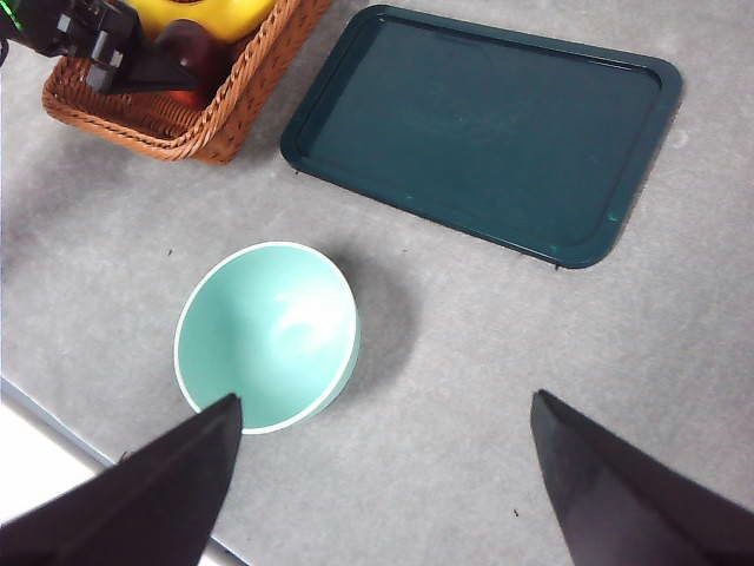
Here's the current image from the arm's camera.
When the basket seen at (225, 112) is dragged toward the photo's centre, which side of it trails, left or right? Left.
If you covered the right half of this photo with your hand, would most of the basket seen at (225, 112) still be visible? Yes.
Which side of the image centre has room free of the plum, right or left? Right.
